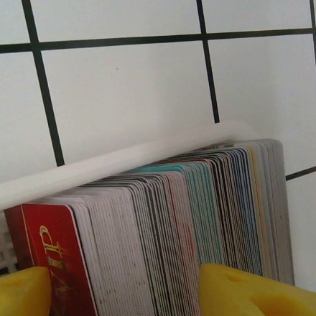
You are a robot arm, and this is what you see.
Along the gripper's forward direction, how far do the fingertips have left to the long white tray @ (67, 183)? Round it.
about 5 cm

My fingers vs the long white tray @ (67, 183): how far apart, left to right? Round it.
left: 3 cm

